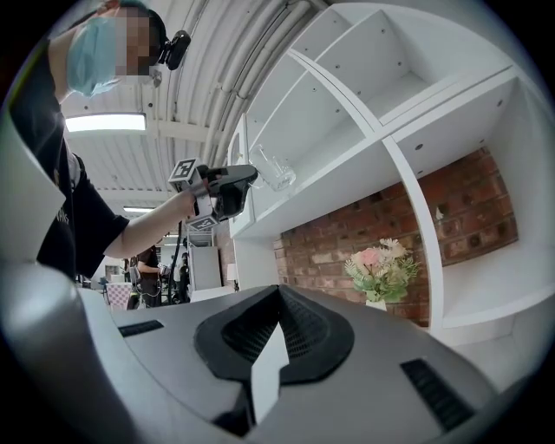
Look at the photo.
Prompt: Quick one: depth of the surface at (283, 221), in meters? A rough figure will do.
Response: 0.50 m

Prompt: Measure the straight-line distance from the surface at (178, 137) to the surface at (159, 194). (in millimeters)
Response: 2013 mm

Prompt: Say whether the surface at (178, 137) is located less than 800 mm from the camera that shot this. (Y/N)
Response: N

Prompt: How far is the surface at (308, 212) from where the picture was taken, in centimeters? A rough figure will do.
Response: 43 cm

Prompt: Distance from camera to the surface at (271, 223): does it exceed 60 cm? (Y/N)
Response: N

